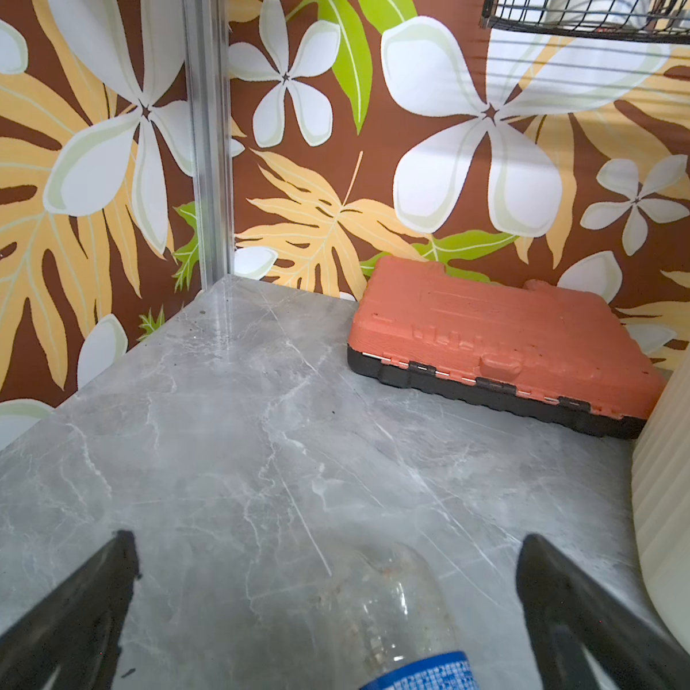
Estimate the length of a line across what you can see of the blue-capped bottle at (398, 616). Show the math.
Physical span ~ 7.0 cm
Edges: (322, 616), (451, 616)
Span in the image = 451 - 322 = 129 px
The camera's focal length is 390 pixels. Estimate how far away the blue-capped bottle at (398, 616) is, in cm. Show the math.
Depth = focal length * physical span / span in the image = 390 * 7.0 / 129 = 21.2 cm
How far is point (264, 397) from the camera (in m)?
0.344
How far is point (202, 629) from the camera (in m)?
0.197
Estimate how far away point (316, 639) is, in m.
0.198
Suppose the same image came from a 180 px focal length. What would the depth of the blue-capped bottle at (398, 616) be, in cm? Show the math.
Depth = focal length * physical span / span in the image = 180 * 7.0 / 129 = 9.8 cm
